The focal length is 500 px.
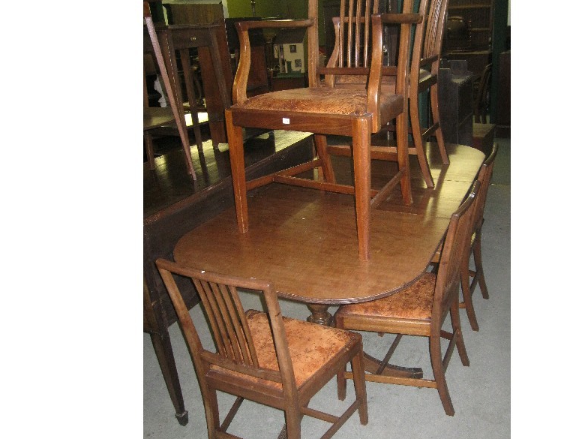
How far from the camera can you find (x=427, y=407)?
73.6 inches

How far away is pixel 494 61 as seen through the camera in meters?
5.96

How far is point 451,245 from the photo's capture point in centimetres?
160

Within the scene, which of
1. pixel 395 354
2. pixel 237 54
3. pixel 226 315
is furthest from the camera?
pixel 237 54

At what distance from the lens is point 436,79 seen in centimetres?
260

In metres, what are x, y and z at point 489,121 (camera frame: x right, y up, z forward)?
(2.58, 1.29, 6.37)

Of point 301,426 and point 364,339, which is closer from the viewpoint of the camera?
point 301,426

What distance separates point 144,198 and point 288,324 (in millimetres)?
831

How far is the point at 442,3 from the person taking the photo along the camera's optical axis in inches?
93.7

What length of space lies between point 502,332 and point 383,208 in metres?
0.84

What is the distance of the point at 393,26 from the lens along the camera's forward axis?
3.56m

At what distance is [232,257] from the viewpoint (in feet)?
6.02

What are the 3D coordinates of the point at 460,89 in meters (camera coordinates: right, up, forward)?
(1.29, 1.00, 3.78)

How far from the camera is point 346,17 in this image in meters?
2.37

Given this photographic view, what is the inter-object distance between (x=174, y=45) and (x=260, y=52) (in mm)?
2063

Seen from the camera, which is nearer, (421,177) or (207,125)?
(421,177)

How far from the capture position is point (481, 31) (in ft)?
25.1

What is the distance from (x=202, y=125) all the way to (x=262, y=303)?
1336 mm

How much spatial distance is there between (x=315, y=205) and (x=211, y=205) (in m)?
0.47

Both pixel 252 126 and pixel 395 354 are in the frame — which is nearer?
pixel 252 126

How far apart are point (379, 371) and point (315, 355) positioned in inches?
19.2

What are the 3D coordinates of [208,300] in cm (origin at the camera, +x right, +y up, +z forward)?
(-23, -22, 138)

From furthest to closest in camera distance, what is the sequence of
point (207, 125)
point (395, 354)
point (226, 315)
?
point (207, 125), point (395, 354), point (226, 315)
